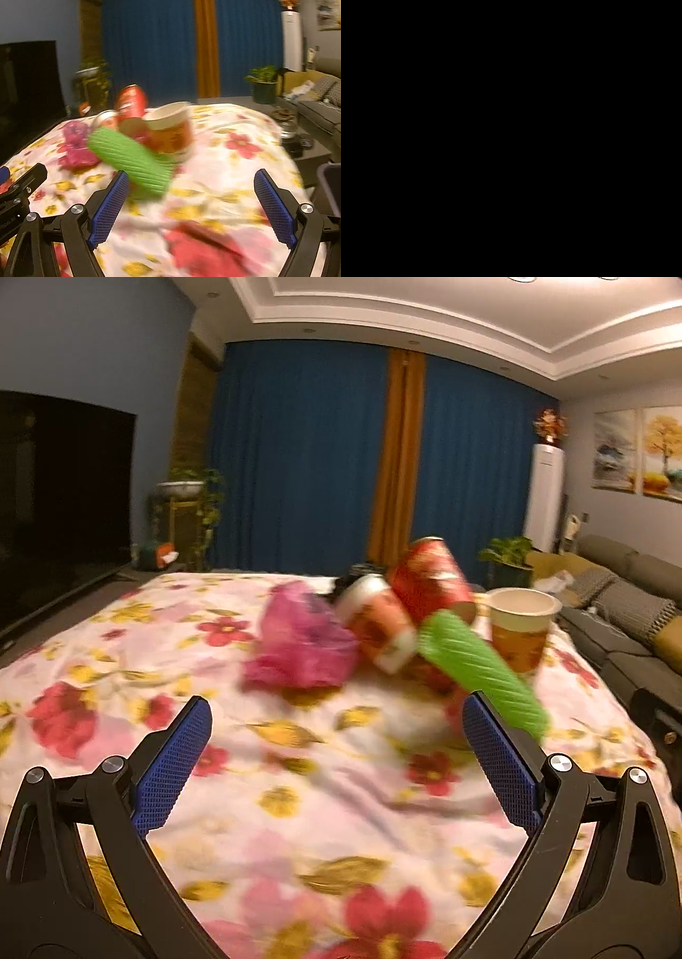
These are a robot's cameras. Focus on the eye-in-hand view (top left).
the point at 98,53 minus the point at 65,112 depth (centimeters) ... 106.3
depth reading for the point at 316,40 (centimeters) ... 180.8
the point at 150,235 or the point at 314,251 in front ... point at 314,251
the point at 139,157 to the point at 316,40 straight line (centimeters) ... 327.0
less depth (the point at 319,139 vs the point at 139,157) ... point at 139,157
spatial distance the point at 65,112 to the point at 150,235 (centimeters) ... 185.4
